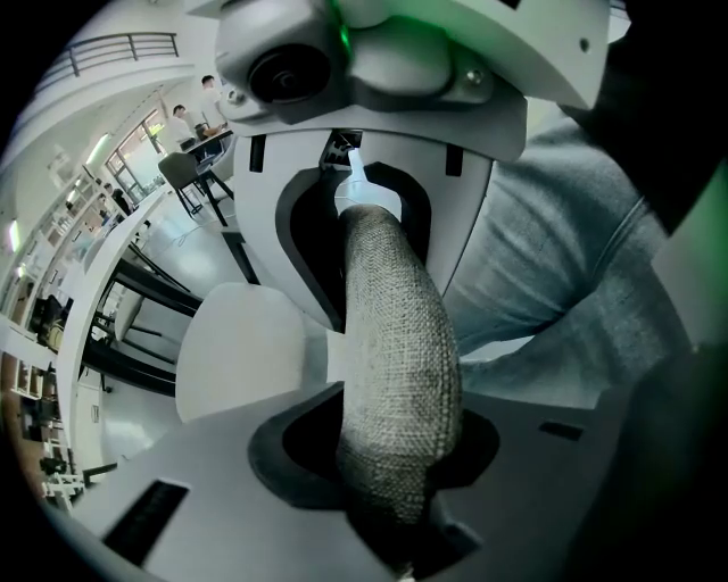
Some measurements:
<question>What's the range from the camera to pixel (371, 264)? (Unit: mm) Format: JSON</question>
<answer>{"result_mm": 68}</answer>
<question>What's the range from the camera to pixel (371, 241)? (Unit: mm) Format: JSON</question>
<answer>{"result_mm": 73}</answer>
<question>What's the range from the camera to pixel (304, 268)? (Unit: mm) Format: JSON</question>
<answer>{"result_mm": 69}</answer>
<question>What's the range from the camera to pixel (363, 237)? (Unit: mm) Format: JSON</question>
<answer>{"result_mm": 76}</answer>
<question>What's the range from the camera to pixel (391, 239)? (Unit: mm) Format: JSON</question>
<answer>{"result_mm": 70}</answer>
